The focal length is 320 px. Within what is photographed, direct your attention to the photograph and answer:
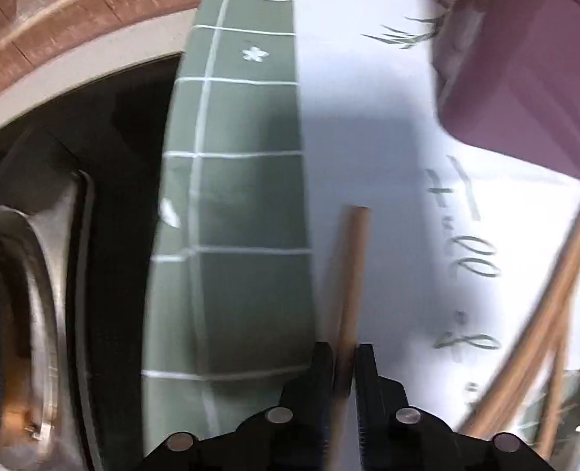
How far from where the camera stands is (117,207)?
0.148 meters

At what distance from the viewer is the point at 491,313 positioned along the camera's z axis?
0.123 m

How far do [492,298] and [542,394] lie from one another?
5.9 cm

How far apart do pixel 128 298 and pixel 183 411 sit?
0.186ft

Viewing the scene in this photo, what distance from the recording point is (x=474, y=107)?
12.7cm

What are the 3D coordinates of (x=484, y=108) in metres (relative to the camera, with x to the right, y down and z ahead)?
(0.087, -0.062, 0.123)

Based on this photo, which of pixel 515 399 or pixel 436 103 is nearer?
pixel 515 399

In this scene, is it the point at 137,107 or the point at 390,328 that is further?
the point at 137,107

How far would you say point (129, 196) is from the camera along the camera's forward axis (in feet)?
0.489

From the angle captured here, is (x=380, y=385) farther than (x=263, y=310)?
No

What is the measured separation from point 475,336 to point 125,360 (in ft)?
0.513

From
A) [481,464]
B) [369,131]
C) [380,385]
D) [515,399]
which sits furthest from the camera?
[369,131]

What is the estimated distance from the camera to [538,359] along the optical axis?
11.2 cm

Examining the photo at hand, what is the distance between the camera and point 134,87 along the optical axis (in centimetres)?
17.6

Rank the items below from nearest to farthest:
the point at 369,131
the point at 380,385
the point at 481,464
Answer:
the point at 481,464 → the point at 380,385 → the point at 369,131

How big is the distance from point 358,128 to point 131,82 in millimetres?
149

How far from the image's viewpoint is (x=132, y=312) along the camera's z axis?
0.428ft

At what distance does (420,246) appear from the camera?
0.134 m

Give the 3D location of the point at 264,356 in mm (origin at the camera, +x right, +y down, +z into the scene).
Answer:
(-10, 45, 116)

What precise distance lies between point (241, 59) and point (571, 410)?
0.265 metres

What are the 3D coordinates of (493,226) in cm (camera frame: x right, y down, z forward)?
(9.8, -0.6, 13.5)

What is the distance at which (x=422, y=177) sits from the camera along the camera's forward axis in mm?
144

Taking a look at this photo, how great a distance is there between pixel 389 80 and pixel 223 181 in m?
0.110
